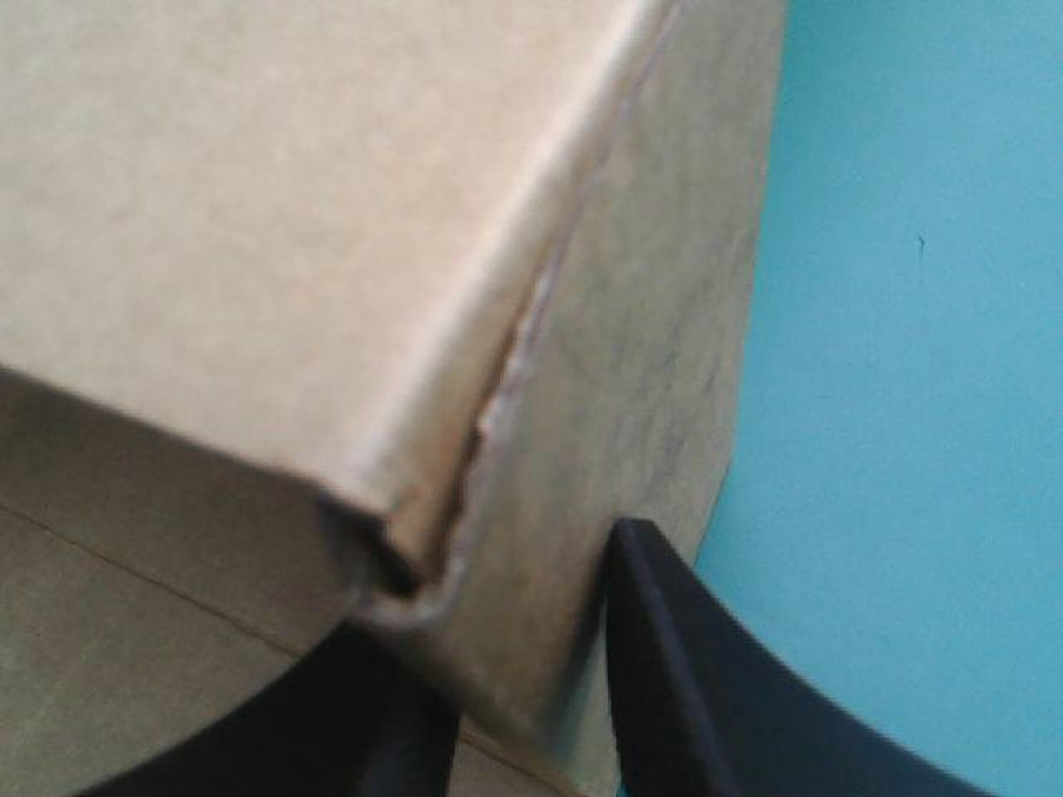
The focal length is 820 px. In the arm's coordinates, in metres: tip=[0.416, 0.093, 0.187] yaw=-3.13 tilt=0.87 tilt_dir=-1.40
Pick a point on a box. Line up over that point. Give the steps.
Box: pixel (392, 273)
Where the gripper would land: (538, 575)
Offset right in the picture ≈ 0.000 m
Offset up in the picture ≈ 0.005 m
Picture right, in the arm's axes = (cos(yaw), sin(yaw)) = (cos(-3.13), sin(-3.13)) = (-1.000, -0.012)
Picture up, in the arm's axes = (-sin(yaw), cos(yaw)) = (0.012, -1.000)
Move = offset right · picture right + offset up · picture up = 0.000 · (-1.000, -0.012) + 0.005 · (0.012, -1.000) = (0.000, -0.005) m
Goal = tip + move = (0.416, 0.093) + (0.000, -0.005) = (0.416, 0.088) m
Distance to move = √(0.000² + (-0.005)²) = 0.005 m
Lined up already (within 0.02 m)? 0.005 < 0.02, so yes
